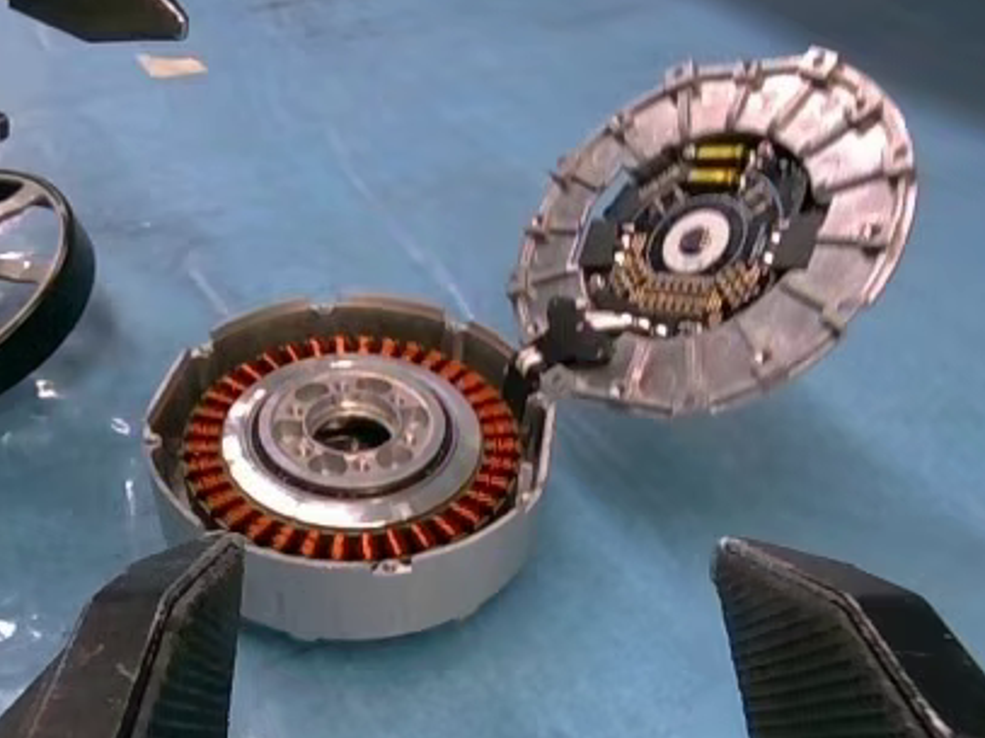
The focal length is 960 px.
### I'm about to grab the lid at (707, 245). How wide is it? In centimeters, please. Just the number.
9.0

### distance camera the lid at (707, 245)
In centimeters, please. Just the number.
21.1

